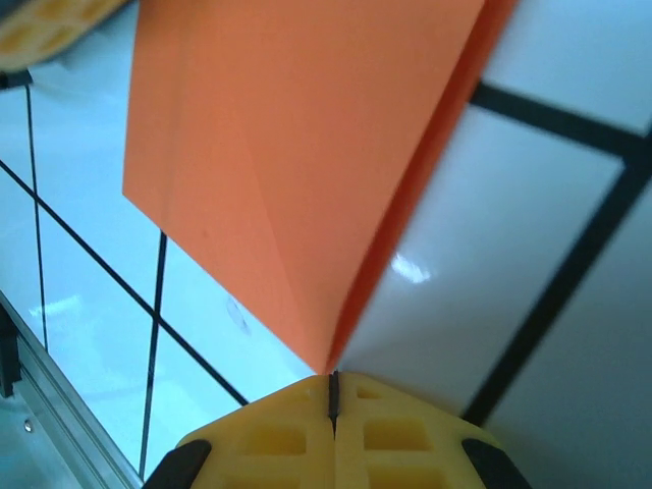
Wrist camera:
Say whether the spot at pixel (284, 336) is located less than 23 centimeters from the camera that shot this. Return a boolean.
True
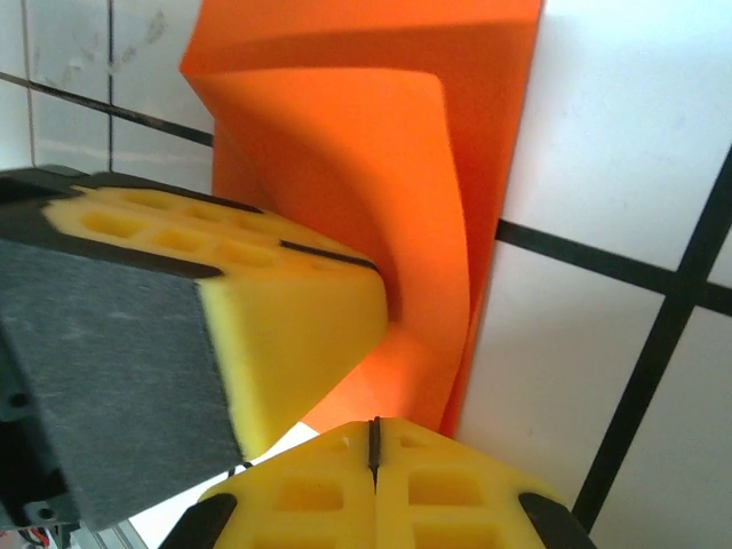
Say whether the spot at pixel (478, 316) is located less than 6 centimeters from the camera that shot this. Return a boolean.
False
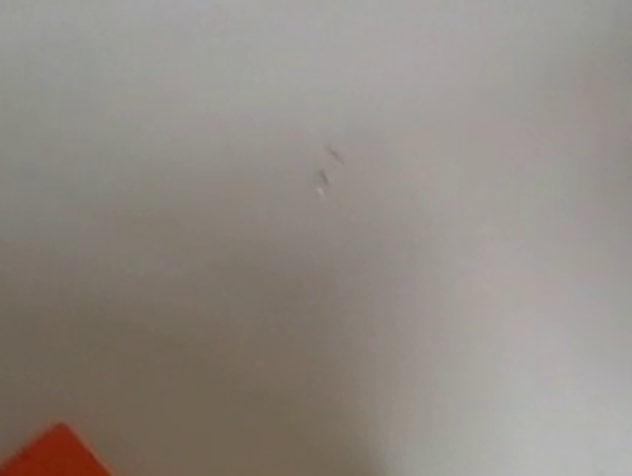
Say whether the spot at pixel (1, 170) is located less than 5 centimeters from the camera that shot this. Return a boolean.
False
